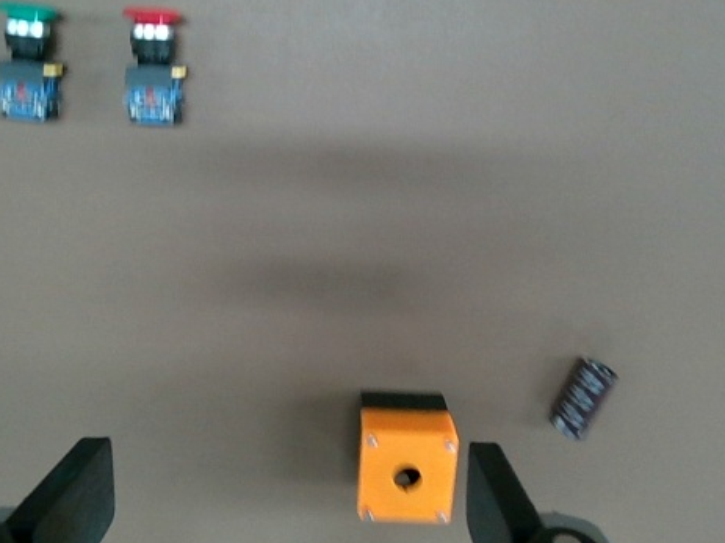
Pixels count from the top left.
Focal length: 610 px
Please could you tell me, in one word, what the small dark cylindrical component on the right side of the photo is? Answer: Capacitor
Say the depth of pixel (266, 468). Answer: 54.1 cm.
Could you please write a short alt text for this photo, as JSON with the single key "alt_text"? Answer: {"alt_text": "Overhead view of a grey surface with small electrical parts, an orange box with a round hole, and dark gripper fingers at the bottom edge."}
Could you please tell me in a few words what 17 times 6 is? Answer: It is 102.
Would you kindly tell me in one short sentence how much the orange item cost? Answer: I'm sorry, but I can't tell its price from the photo.
